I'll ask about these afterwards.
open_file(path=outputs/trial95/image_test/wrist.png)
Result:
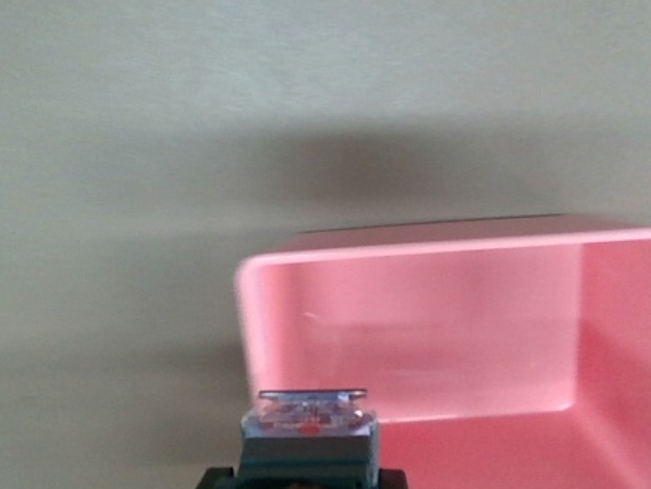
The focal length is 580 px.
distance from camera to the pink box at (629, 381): 0.219 m
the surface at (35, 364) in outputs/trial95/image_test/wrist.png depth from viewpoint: 0.266 m
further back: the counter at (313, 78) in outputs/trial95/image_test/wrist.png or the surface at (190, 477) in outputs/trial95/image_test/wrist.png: The surface at (190, 477) in outputs/trial95/image_test/wrist.png
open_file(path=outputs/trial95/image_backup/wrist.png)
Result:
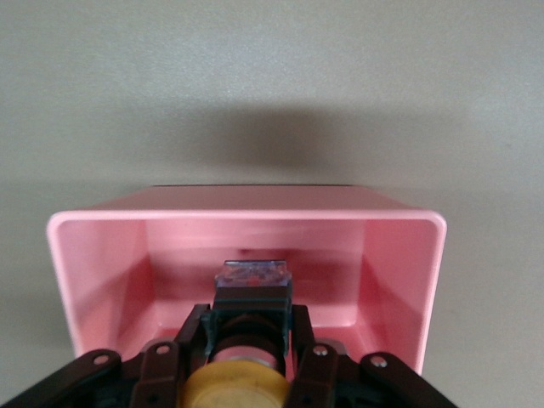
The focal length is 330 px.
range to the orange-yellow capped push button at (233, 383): 0.097 m
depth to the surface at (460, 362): 0.229 m
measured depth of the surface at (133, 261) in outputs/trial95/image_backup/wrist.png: 0.173 m
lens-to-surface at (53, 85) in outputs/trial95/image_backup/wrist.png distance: 0.170 m
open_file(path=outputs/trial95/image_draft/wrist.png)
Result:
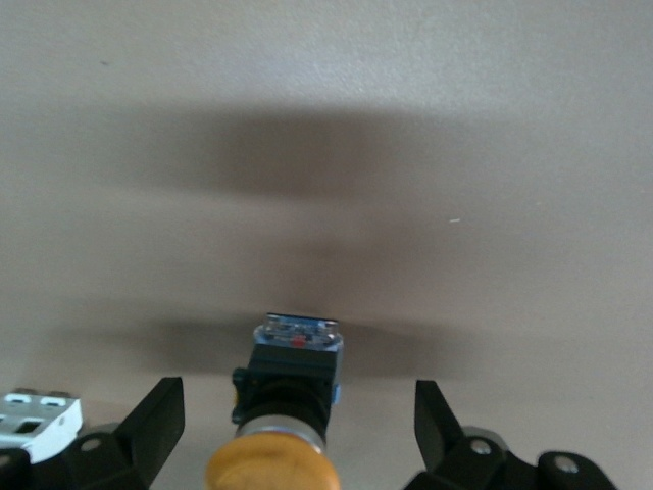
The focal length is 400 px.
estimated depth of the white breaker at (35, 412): 0.181 m
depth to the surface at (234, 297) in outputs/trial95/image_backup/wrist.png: 0.136 m
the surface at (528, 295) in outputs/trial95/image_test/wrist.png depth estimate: 0.254 m
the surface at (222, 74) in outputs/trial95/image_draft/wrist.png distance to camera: 0.145 m
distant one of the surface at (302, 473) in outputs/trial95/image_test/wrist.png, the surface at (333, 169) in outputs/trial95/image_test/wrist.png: The surface at (333, 169) in outputs/trial95/image_test/wrist.png
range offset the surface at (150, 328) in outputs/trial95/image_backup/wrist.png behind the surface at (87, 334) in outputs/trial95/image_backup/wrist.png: 0.064 m
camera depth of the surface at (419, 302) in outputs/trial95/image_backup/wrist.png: 0.138 m
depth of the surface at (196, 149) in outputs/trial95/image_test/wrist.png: 0.246 m
